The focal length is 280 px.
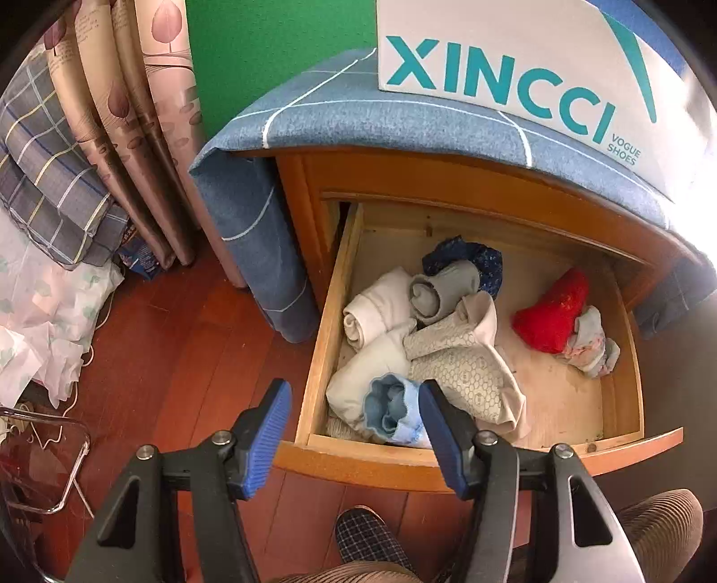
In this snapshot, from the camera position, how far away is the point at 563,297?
0.253m

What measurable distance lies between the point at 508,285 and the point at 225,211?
0.338m

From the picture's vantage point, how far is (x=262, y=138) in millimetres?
114

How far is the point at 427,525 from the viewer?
38.7 centimetres

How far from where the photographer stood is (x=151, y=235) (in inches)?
23.35

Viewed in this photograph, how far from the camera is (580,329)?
0.772 ft

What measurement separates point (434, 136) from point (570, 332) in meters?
0.274

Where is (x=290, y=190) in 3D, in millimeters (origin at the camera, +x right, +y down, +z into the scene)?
(-54, -100, 216)

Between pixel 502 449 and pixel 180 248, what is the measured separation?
839 mm

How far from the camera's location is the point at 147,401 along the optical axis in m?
0.524

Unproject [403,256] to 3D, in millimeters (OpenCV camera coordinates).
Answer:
(65, -67, 355)

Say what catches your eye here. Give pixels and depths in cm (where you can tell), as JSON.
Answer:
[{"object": "grey roll", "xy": [437, 292], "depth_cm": 24.0}, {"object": "curtain", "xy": [148, 135], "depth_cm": 44.0}, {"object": "wooden drawer", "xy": [322, 341], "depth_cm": 23.3}, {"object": "shoe box", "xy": [529, 76]}, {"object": "blue cloth", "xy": [359, 117], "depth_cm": 10.7}, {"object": "light blue roll", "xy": [390, 411], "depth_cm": 20.7}]

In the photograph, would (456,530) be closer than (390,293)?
No

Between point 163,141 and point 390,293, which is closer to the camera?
point 390,293

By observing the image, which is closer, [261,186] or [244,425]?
[244,425]

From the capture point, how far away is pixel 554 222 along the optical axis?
18.7 centimetres

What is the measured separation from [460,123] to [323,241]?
190 mm

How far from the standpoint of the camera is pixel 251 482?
0.202ft
